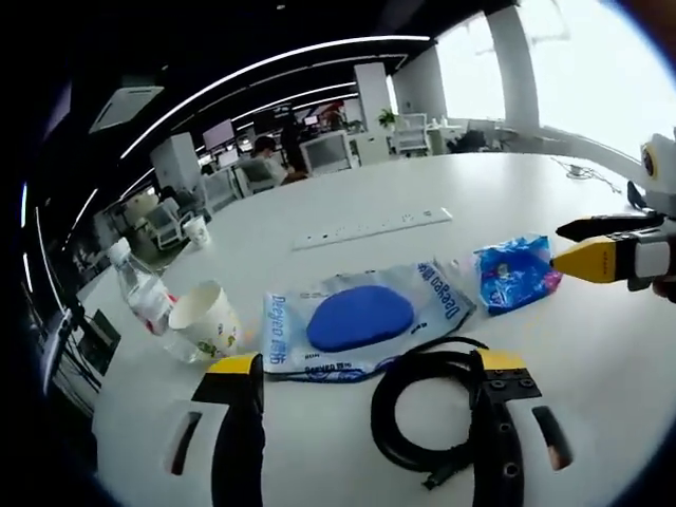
nearer to lens (pixel (456, 165) / pixel (420, 336)):
pixel (420, 336)
farther one between pixel (306, 194) and pixel (314, 167):
pixel (314, 167)
front-most of pixel (171, 301), pixel (416, 205):
pixel (171, 301)
estimated depth of pixel (369, 417):
14.7 cm
Distance (pixel (314, 167), pixel (456, 165)):
161.8 cm
